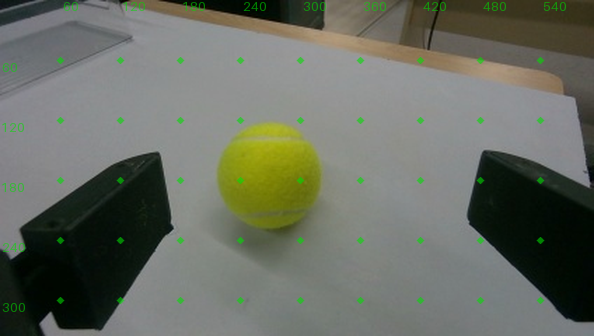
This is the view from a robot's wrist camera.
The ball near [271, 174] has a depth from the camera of 168 millimetres.
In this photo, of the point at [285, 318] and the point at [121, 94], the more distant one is the point at [121, 94].
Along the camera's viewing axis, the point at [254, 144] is 173 millimetres out.
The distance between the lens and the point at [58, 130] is 294 millimetres.
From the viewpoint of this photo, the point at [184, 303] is 173 millimetres away.
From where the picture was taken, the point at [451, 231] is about 200 millimetres away.
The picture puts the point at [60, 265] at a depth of 56 millimetres.
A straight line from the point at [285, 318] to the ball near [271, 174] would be 79 millimetres long.
